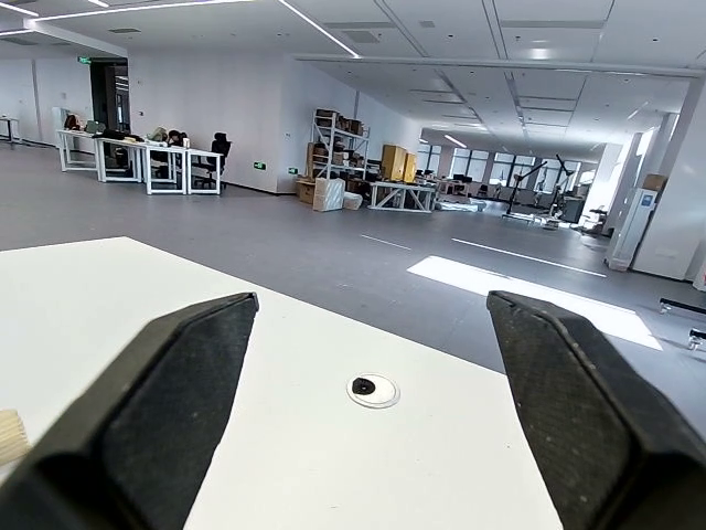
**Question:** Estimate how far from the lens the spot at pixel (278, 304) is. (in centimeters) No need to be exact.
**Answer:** 52 centimeters

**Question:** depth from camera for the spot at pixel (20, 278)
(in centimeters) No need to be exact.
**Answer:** 48 centimeters

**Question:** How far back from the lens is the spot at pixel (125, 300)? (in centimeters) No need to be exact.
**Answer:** 47 centimeters

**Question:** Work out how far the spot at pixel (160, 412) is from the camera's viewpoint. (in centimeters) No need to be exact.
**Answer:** 6 centimeters

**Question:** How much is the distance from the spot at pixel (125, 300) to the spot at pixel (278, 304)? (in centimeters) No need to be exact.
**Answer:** 21 centimeters

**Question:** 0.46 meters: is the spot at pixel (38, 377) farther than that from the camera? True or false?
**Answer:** False

